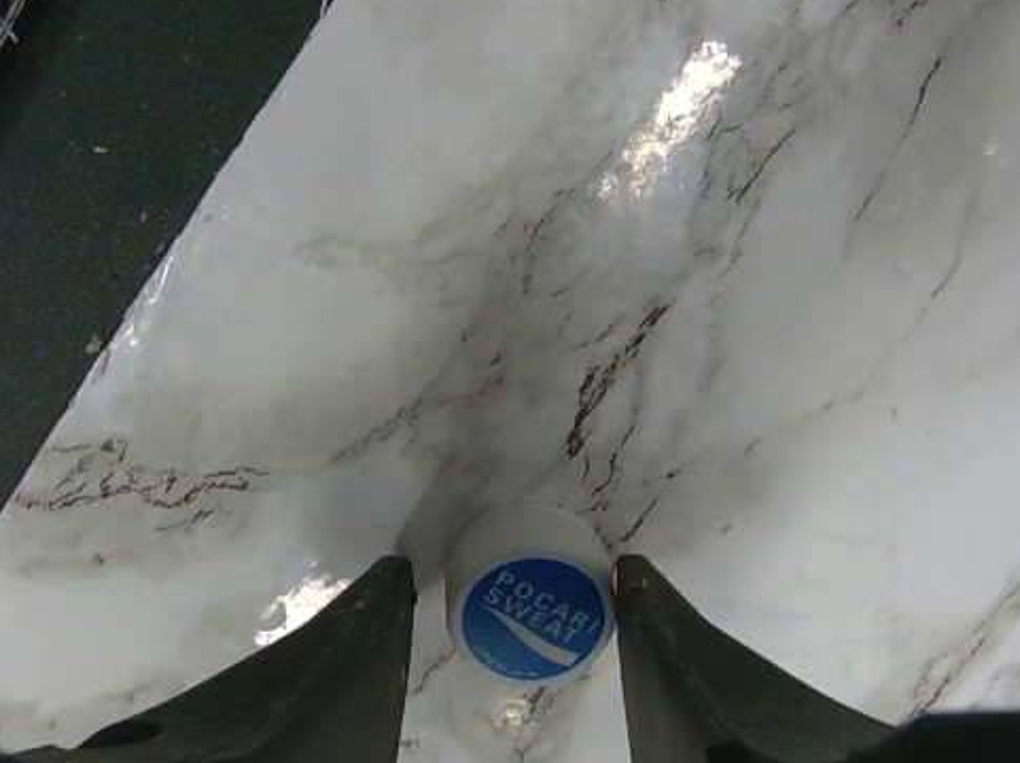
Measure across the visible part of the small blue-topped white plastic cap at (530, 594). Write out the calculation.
True size ≈ 3.0 cm
Edge pixels: (530, 507), (530, 681)
Size in pixels = 681 − 507 = 174 px
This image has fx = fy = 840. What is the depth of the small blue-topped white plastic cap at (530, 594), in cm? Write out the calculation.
Depth = focal length × true size ÷ size in pixels = 840 × 3.0 ÷ 174 = 14.5 cm
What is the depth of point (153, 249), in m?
0.129
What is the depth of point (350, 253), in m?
0.130
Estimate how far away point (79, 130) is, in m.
0.122
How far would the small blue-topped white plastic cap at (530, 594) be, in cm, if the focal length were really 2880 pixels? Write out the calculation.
Depth = focal length × true size ÷ size in pixels = 2880 × 3.0 ÷ 174 = 49.7 cm
